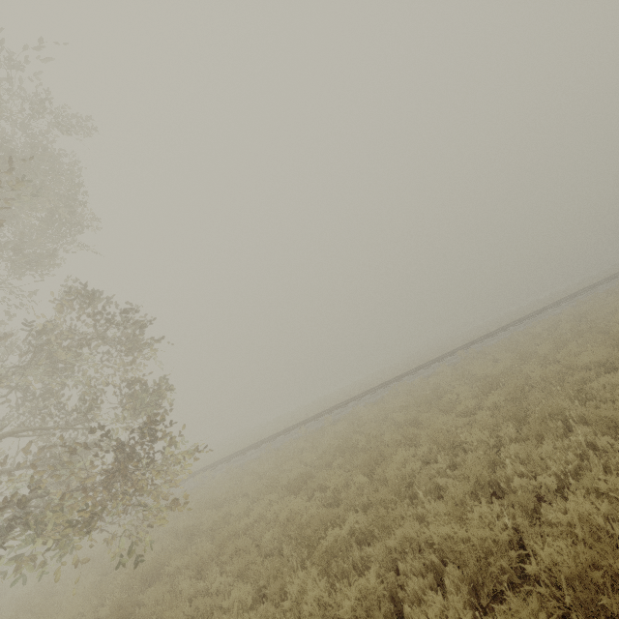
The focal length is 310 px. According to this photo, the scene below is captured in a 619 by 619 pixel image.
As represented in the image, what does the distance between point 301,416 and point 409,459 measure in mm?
26183

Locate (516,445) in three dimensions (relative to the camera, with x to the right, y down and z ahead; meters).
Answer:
(4.13, 2.70, 6.16)

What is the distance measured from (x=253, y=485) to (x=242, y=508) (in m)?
3.51

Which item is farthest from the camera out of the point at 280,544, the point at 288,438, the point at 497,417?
the point at 288,438

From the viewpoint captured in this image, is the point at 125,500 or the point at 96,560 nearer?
the point at 125,500

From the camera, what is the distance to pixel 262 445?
21.2m

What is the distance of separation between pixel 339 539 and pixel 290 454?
11.3 m

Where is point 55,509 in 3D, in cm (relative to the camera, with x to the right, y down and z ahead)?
(-538, 423, 656)

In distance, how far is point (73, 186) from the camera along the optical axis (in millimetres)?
11219

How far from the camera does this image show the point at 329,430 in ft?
53.6

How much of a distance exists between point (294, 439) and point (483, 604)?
16.7 meters

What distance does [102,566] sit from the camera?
34.0 ft

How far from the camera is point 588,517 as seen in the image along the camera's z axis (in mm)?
3547

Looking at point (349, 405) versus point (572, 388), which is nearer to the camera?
point (572, 388)

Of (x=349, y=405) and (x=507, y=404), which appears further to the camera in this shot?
(x=349, y=405)

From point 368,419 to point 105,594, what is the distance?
1080 centimetres

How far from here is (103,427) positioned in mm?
7383

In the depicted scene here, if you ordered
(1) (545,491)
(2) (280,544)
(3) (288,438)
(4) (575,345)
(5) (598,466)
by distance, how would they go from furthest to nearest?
1. (3) (288,438)
2. (4) (575,345)
3. (2) (280,544)
4. (1) (545,491)
5. (5) (598,466)

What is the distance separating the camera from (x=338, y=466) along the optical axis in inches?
406

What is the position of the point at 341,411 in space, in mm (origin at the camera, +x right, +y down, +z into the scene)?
(2167, 6826, 20703)

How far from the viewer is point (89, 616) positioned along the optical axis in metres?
7.21

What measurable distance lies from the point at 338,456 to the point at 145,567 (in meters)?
6.21

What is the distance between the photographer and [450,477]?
6.78 metres
